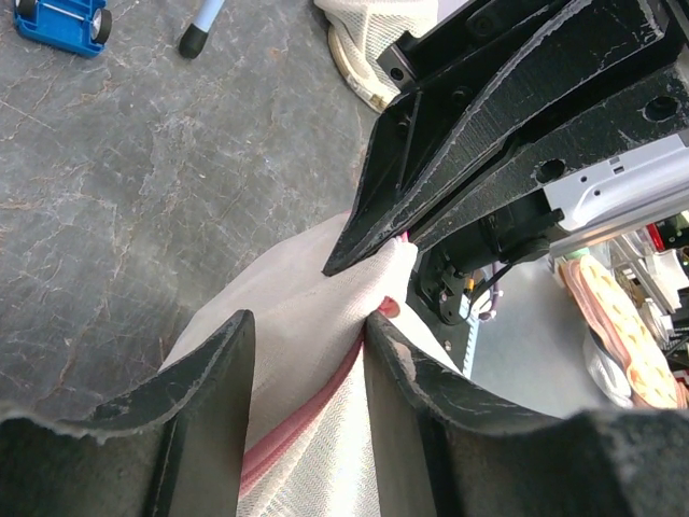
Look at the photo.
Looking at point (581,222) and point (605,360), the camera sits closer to point (581,222).
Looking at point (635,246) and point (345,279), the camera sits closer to point (345,279).
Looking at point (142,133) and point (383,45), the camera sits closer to point (142,133).
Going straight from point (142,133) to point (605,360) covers 30.4 in.
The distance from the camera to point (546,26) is 5.3 in.
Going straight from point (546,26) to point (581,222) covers 15.3 in.
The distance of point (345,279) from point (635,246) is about 52.8 in.
